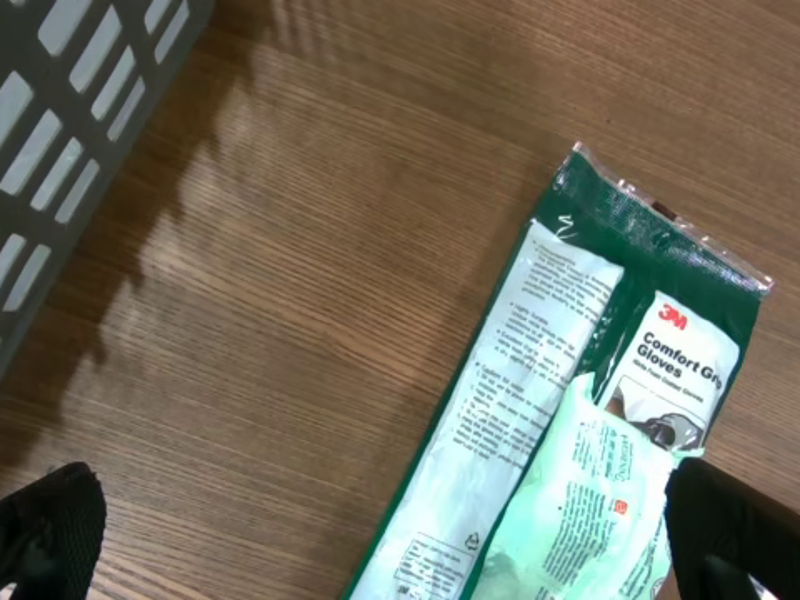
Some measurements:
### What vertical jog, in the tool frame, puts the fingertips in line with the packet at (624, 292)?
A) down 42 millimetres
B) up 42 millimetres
A) down 42 millimetres

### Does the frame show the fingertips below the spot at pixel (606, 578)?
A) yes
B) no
B) no

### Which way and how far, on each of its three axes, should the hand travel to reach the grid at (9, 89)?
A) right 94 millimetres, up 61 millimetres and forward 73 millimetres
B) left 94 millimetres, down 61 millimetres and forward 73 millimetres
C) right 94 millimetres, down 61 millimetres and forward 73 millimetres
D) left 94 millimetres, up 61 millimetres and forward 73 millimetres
D) left 94 millimetres, up 61 millimetres and forward 73 millimetres

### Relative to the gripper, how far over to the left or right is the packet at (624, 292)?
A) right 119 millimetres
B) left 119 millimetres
A) right 119 millimetres

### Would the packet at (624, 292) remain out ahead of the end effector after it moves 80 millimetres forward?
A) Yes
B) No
A) Yes

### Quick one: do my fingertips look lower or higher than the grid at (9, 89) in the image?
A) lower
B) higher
A) lower

